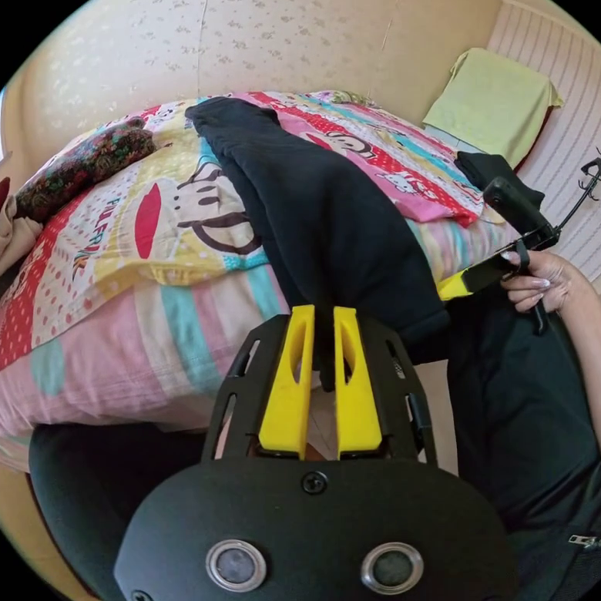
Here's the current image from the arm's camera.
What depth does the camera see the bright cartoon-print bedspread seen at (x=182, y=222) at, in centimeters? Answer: about 20.9cm
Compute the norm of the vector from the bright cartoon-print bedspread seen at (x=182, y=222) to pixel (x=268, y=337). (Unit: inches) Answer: about 7.3in
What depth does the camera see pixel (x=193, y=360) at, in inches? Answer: about 6.7in
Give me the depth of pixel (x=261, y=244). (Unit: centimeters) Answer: about 20.5cm
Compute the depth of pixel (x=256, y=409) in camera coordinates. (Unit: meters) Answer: about 0.069m
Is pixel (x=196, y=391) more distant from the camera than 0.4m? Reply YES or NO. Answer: NO
